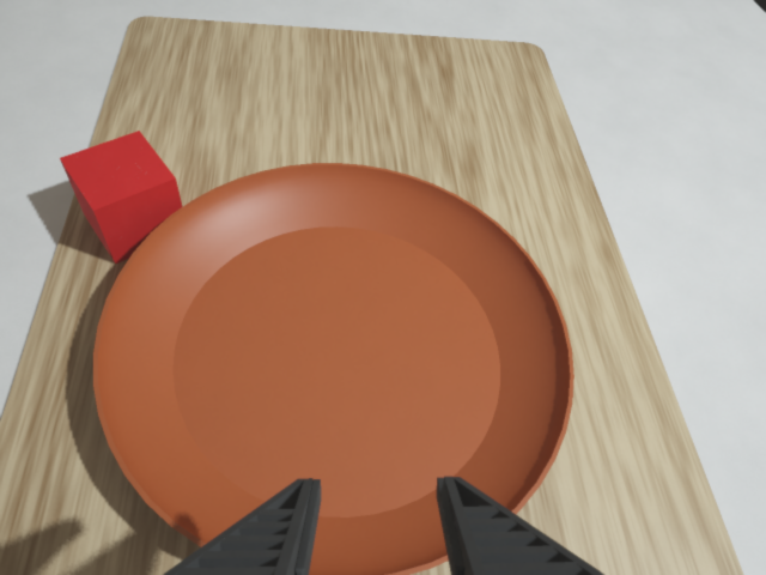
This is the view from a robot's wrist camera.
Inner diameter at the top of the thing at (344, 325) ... 20.4 centimetres
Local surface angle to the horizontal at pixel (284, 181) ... 49 deg
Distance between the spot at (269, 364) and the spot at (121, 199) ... 10.2 centimetres
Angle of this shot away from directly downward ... 36 deg
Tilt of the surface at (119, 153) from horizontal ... 0 deg
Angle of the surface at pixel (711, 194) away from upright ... 90 deg
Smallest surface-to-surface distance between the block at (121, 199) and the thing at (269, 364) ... 0.5 centimetres
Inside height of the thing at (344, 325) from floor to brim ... 2.1 centimetres
